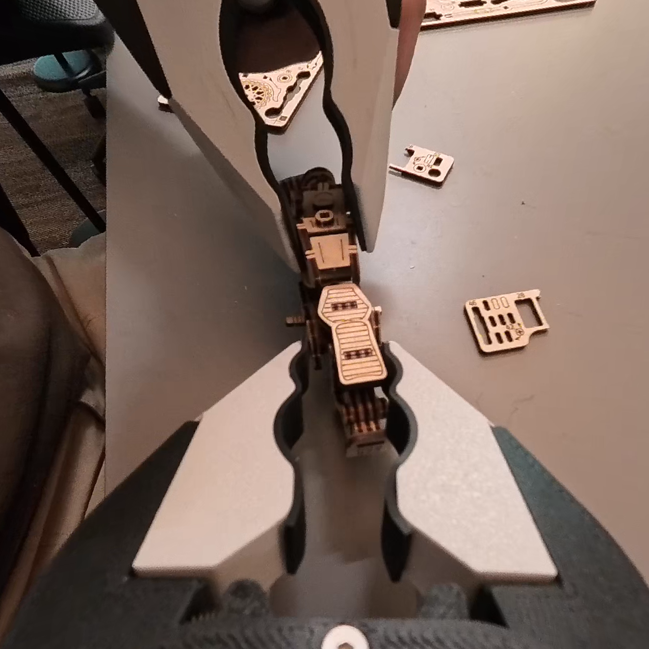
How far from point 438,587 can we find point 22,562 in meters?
0.225

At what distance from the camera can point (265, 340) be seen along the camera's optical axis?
0.623ft

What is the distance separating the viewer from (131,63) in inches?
12.56

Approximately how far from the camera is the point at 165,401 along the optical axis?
0.582ft

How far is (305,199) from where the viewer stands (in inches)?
6.07

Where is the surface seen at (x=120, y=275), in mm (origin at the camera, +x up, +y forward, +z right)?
(23, 217, -105)

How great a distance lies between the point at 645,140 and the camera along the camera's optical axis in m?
0.243

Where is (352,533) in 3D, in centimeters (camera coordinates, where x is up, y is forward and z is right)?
(-8.1, 14.1, 1.1)

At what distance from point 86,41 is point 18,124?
2.736ft

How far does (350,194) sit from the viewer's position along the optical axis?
0.141 metres

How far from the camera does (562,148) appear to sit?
0.245 m

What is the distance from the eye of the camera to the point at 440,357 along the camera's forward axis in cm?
17.8

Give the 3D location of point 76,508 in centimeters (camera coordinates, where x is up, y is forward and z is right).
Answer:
(-10.4, 21.6, -13.7)

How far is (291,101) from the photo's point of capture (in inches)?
10.94

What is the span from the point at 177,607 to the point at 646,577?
0.163 metres
